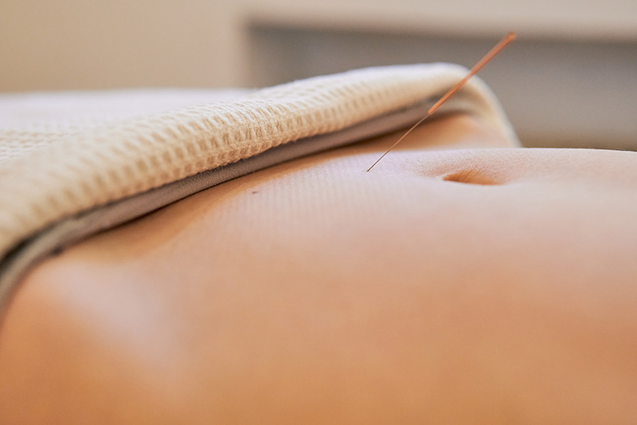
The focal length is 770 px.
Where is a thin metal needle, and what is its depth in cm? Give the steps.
Location: (455, 88)
Edges: (367, 171), (513, 33)
Size in the image = √((513 − 367)² + (171 − 33)²) = 201 px
Actual size ≈ 4.8 cm
Depth = focal length × actual size / size in the image = 770 × 4.8 / 201 = 18.4 cm
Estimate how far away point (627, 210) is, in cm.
15.7
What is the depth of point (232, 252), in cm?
15.5
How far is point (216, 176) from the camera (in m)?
0.19
